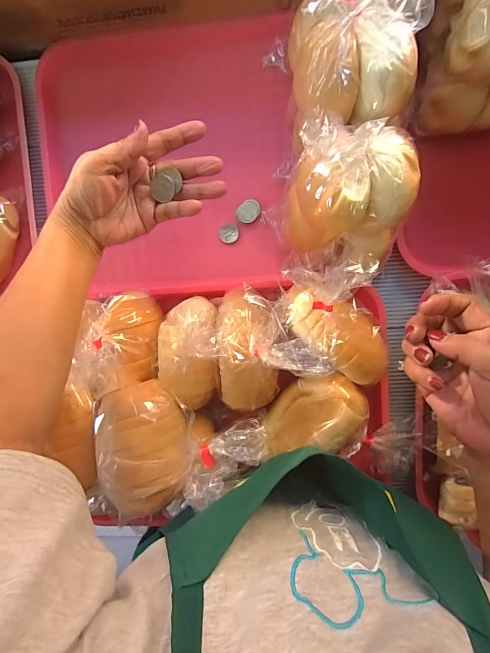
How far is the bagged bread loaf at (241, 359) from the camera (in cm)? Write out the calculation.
Edges: (241, 288), (251, 411)
Actual size: about 12.8 cm
Size in the image = sqrt((251 - 241)^2 + (411 - 288)^2) = 123 px
Focal length: about 360 px
Distance from the camera = focal length * actual size / size in the image = 360 * 12.8 / 123 = 37.5 cm
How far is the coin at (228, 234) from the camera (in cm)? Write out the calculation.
Edges: (228, 223), (228, 245)
Actual size: about 2.7 cm
Size in the image = 245 - 223 = 22 px
Distance from the camera = focal length * actual size / size in the image = 360 * 2.7 / 22 = 44.2 cm
